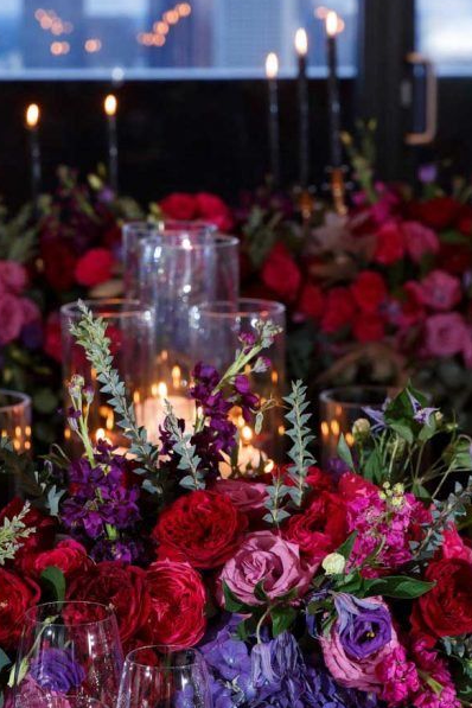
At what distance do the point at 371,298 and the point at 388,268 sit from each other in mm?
81

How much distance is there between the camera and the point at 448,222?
2192 mm

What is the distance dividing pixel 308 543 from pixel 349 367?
103 cm

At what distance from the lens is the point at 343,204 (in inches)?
96.0

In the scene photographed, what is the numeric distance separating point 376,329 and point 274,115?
2.02 feet

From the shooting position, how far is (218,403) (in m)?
1.13

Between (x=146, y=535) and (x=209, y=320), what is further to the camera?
(x=209, y=320)

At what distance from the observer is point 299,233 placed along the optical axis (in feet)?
7.42

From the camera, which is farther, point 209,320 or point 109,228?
point 109,228

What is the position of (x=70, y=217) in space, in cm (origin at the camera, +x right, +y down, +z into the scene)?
(-25, -21, 229)

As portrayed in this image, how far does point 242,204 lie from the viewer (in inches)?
92.5

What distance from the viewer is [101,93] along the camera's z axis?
14.5 ft

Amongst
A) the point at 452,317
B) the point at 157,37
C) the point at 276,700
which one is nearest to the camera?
the point at 276,700

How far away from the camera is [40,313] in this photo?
2.10m

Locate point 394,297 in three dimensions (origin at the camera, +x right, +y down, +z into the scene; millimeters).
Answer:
(221, -80, 2105)

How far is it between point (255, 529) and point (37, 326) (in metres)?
0.97

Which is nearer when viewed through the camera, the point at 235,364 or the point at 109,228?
the point at 235,364

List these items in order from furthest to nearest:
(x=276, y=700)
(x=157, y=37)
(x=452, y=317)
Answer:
(x=157, y=37) → (x=452, y=317) → (x=276, y=700)

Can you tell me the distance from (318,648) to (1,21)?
3.65m

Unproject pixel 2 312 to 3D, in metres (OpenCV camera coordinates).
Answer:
(-0.32, -0.06, 2.04)

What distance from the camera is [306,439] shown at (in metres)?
1.10

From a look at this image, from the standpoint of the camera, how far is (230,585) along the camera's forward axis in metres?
1.03

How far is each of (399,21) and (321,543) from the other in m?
3.60
